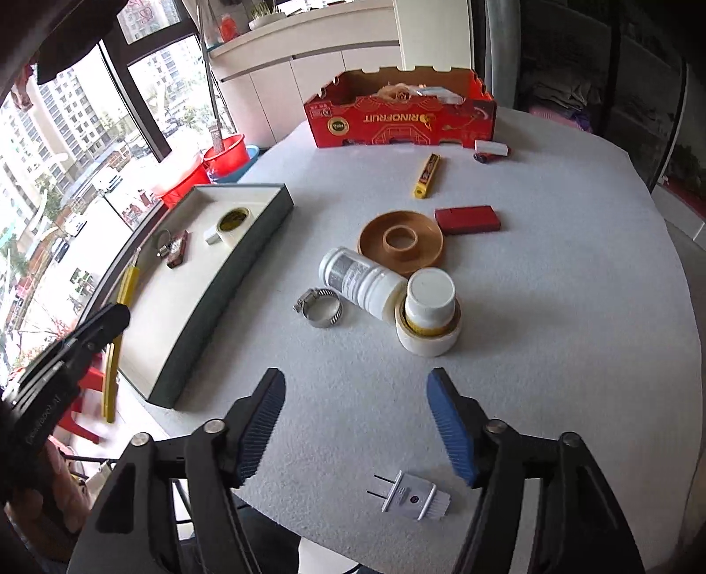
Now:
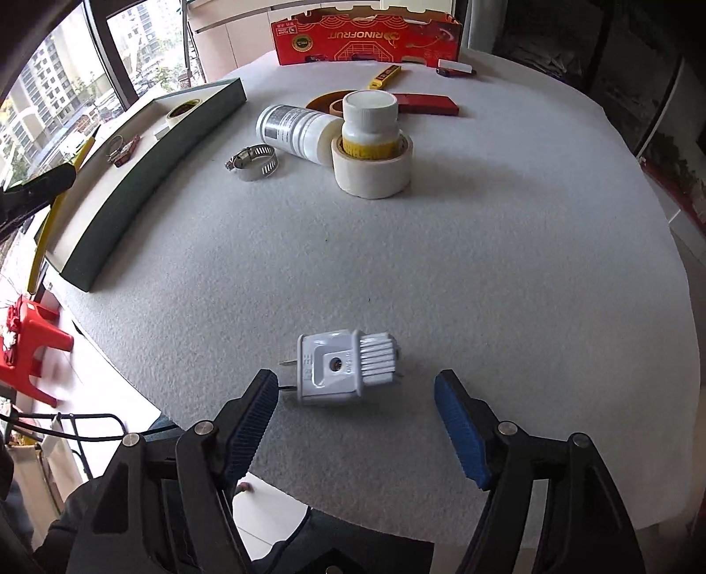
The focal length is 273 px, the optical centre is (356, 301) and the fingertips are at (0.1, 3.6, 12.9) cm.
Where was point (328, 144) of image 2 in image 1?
[392, 309]
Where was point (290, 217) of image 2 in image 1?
[362, 373]
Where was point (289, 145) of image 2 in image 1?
[354, 300]
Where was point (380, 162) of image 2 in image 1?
[437, 339]
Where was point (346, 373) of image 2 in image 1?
[418, 507]
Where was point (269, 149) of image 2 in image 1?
[333, 293]
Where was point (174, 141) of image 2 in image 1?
[234, 264]
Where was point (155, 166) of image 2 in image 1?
[220, 291]
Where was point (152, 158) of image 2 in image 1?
[216, 285]
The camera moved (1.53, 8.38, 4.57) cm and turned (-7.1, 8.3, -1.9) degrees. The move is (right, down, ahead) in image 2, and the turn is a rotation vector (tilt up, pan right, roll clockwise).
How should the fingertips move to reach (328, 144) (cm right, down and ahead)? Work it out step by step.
In image 1: (392, 309)
Lens distortion: too large to triangulate
Depth ≈ 15.7 cm
Right of the camera ≈ -1.8 cm
Down from the camera ≈ -10.3 cm
Offset = (right, down, depth) - fingertips = (-1.8, -10.3, 15.7) - (0.1, 3.6, 12.9) = (-1.9, -13.9, 2.8) cm
Would closing now pinch that exact spot? no
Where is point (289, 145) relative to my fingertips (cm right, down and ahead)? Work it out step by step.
In image 1: (354, 300)
Lens distortion: too large to triangulate
Depth ≈ 16.8 cm
Right of the camera ≈ -4.8 cm
Down from the camera ≈ -11.2 cm
Offset = (right, down, depth) - fingertips = (-4.8, -11.2, 16.8) - (0.1, 3.6, 12.9) = (-4.9, -14.8, 3.9) cm
Would closing now pinch that exact spot? no
